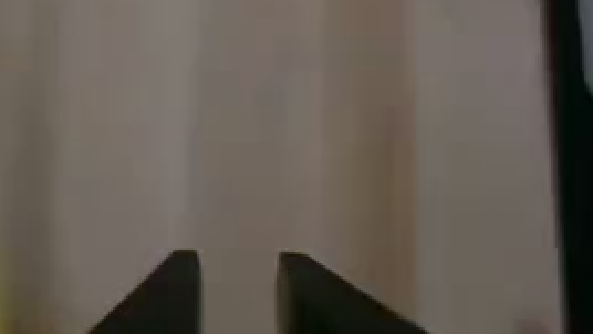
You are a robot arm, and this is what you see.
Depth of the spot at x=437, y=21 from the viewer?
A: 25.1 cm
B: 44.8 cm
A

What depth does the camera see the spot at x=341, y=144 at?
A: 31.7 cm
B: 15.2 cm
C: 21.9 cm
C

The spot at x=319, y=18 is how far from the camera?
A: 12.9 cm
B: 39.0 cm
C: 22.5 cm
C

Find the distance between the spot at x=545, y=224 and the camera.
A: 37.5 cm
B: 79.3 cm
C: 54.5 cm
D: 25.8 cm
D

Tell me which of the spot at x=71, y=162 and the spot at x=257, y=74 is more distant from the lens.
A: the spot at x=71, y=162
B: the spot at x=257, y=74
B

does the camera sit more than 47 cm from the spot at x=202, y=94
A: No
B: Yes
A

